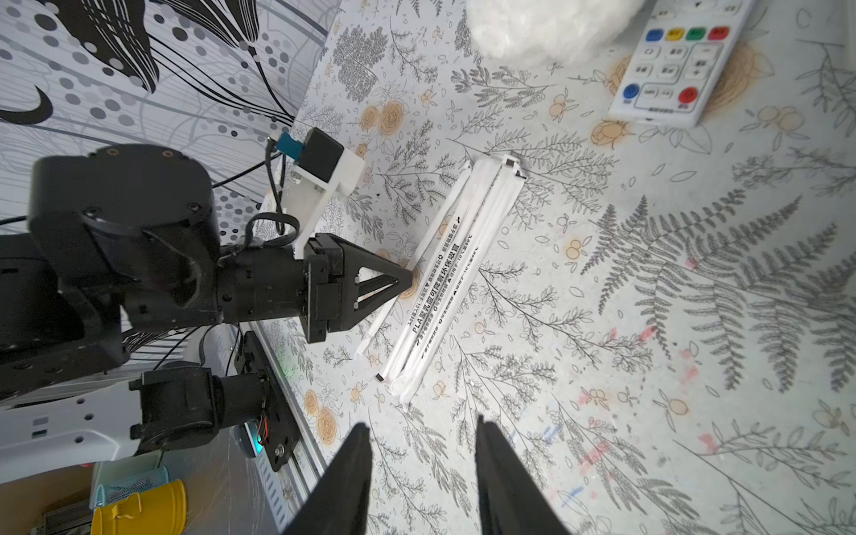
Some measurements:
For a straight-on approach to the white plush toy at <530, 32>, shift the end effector 0.067 metres right and 0.128 metres up.
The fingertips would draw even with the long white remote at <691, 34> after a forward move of 0.154 metres.
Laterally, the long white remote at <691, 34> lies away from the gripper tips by 0.156 metres right.
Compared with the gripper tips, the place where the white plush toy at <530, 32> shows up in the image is higher.
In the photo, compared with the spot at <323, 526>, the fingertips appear higher.
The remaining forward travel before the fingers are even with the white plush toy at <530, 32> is 0.174 metres.
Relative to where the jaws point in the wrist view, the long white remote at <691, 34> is 0.124 metres up.
